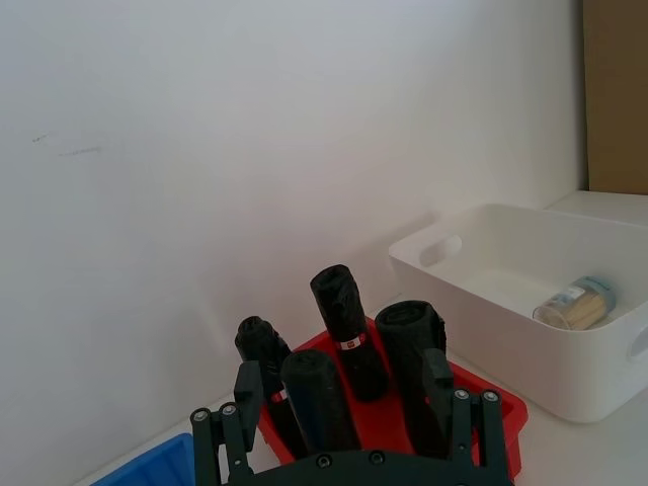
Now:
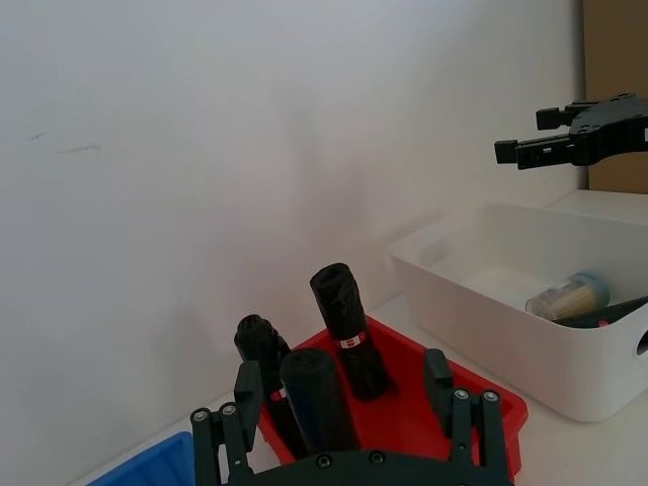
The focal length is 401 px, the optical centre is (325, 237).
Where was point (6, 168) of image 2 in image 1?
[9, 171]
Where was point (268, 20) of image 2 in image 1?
[269, 23]
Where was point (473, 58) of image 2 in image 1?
[473, 60]
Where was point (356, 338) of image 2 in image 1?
[357, 340]
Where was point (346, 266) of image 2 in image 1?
[346, 268]
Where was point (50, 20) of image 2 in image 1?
[52, 24]
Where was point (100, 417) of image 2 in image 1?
[102, 418]
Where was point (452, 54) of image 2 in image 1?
[451, 56]
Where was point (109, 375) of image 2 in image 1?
[111, 376]
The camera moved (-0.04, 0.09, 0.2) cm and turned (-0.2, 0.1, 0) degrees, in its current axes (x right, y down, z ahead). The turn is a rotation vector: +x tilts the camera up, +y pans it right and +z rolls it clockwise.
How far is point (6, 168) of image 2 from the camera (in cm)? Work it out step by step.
In image 1: (9, 171)
Lens distortion: small
With the camera's turn undone = (9, 171) rotated by (0.2, -0.1, 0) degrees = (8, 169)
Disparity in x = 8 − 6 = 2 px, too small to triangulate
Depth ≈ 39.1 cm
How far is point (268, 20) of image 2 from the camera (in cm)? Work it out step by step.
In image 1: (269, 23)
Lens distortion: small
With the camera's turn undone = (269, 23) rotated by (0.2, -0.1, 0) degrees = (268, 21)
Disparity in y = 21 − 20 = 1 px, too small to triangulate
Depth ≈ 48.6 cm
